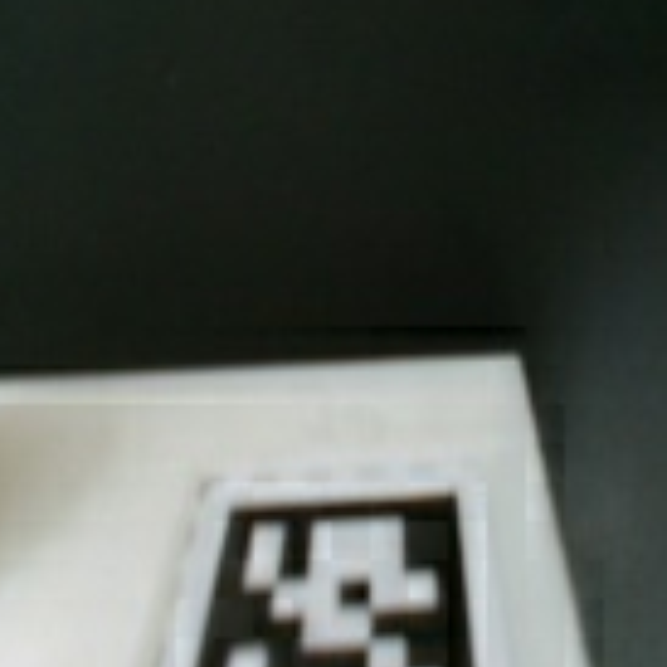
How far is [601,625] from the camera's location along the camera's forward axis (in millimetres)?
104

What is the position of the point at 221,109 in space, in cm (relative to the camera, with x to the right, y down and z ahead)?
(-1.3, -1.5, 9.5)

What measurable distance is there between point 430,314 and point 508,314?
10 mm

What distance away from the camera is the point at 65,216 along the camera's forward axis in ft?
0.325

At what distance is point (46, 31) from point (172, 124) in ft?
0.050

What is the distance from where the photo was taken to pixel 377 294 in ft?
0.321

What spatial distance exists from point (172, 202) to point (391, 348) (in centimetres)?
2.9

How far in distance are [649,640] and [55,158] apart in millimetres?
86

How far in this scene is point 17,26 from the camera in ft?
0.313

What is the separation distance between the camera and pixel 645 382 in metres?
0.097

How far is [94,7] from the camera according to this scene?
94 mm

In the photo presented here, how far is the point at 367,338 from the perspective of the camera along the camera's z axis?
0.099 meters

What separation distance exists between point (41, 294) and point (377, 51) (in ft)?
0.149

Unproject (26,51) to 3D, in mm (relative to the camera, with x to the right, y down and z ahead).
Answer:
(-36, -19, 96)

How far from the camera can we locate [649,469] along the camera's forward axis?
0.326 feet

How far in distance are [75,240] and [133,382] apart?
0.012 metres

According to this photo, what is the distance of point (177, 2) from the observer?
93 mm

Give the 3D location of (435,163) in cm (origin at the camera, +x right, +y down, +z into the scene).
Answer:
(1.3, -1.2, 9.4)
